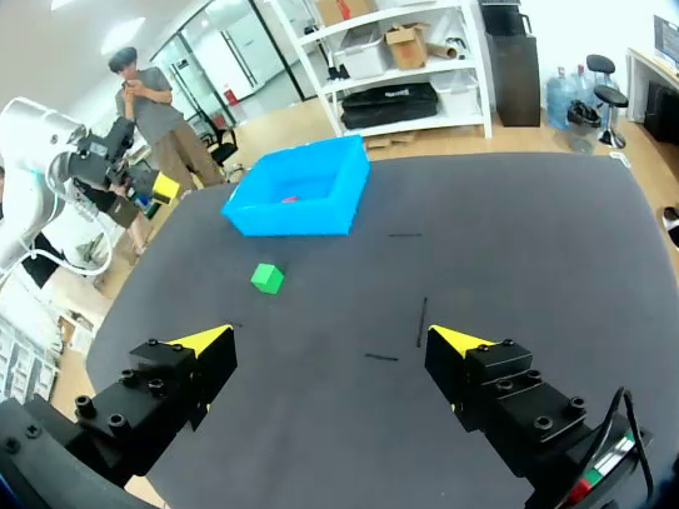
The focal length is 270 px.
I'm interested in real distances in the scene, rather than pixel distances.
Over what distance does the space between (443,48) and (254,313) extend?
5.762 ft

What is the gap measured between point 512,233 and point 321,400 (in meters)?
0.295

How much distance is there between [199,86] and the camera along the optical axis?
118.96 inches

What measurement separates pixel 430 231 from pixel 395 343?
152mm

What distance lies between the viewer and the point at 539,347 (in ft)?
0.631

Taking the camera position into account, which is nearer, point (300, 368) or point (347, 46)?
point (300, 368)

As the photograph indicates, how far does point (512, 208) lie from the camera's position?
11.72 inches

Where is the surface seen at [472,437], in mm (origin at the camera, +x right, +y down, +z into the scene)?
(117, 166, 173)

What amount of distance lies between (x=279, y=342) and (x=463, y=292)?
0.226 meters

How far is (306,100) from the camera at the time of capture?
3.303 meters

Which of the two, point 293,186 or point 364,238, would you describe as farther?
point 293,186

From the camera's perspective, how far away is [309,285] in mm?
354

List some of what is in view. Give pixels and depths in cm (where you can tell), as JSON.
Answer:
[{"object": "green cube", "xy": [266, 278], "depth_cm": 35.3}, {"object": "blue box", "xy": [299, 196]}]

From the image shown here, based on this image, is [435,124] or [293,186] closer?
[293,186]

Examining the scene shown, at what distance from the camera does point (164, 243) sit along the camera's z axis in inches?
24.52

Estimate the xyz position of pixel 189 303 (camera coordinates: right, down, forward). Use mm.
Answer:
(-277, 94, 429)

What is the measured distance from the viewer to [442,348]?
3.75 inches

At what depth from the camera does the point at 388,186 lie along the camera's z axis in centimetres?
41.6
